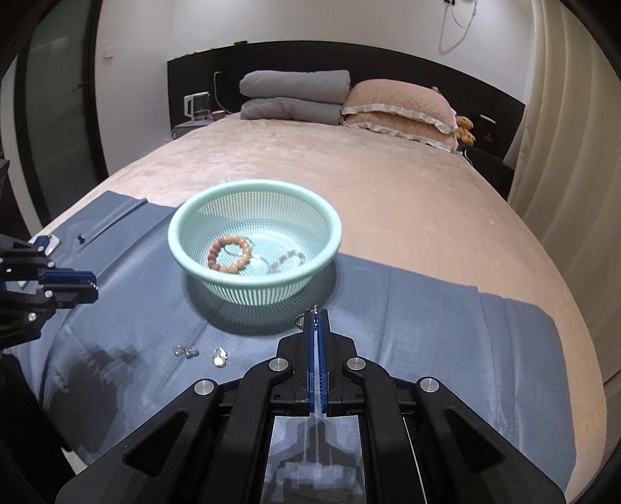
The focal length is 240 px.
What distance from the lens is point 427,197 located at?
1.793 ft

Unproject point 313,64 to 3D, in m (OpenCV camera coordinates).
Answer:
(0.023, -1.353, 1.270)

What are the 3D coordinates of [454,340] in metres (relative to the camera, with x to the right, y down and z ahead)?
(0.182, 0.103, 0.248)

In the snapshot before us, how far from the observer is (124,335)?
0.710 ft

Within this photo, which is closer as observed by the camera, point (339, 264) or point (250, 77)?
point (339, 264)

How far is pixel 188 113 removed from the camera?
4.569ft

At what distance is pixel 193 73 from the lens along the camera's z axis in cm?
141.8

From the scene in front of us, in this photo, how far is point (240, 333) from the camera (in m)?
0.249

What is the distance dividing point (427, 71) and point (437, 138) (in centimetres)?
61.7

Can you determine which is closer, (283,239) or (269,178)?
(283,239)

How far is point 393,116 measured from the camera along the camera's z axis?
1.117 metres

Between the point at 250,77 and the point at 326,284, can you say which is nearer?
the point at 326,284

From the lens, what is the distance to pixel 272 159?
2.107 ft

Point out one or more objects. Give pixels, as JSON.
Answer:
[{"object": "bead bracelet", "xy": [229, 254]}]

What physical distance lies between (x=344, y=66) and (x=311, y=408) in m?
1.812

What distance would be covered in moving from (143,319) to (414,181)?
70.1 cm

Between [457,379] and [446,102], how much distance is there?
4.915 ft

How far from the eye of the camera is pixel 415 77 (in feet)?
3.818
